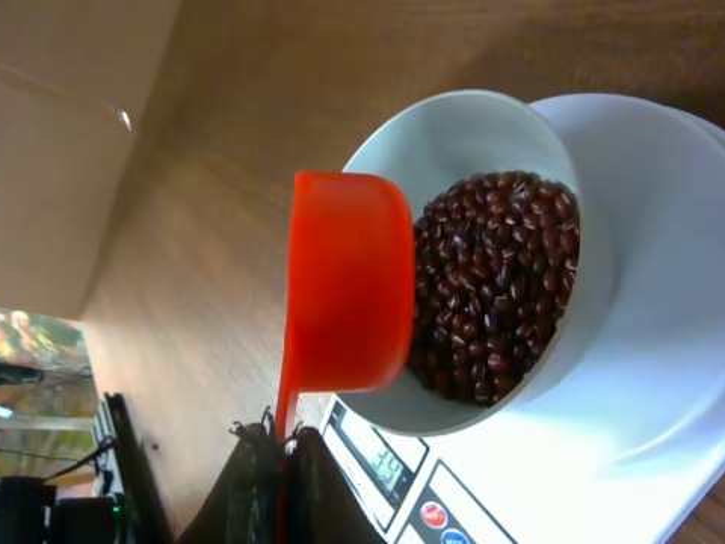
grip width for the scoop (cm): 3
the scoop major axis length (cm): 5
